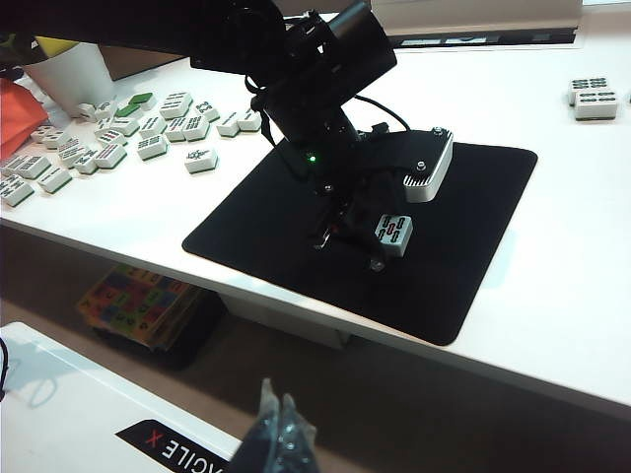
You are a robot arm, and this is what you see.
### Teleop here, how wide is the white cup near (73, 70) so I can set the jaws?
Width-wise, the white cup near (73, 70) comes in at 12.8cm.

